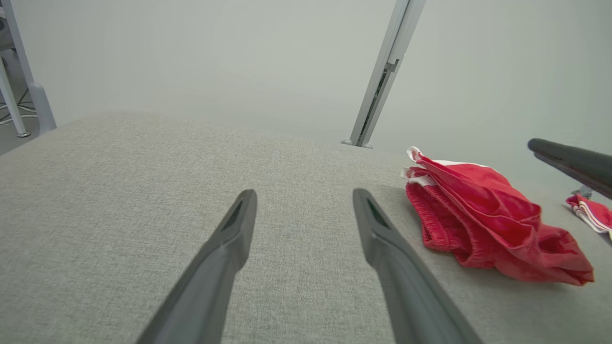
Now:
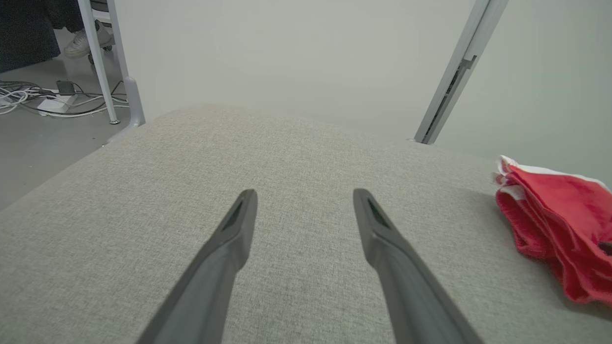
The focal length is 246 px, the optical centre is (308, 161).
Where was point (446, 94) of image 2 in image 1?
[375, 96]
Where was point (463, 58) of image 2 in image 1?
[387, 62]
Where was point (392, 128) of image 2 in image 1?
[329, 130]
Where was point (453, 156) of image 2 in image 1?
[374, 156]
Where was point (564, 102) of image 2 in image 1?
[477, 100]
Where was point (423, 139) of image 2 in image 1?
[358, 140]
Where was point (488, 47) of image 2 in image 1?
[409, 51]
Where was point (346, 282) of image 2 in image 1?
[239, 304]
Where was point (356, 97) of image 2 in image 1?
[291, 100]
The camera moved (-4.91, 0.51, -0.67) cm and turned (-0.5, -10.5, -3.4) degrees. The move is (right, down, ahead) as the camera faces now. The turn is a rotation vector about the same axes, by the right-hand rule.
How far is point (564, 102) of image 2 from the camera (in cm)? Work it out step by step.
Match in image 1: (477, 100)
Lens distortion: too large to triangulate
Depth ≈ 62.6 cm
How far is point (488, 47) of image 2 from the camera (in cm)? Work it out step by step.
Match in image 1: (409, 51)
Lens distortion: too large to triangulate
Depth ≈ 59.5 cm
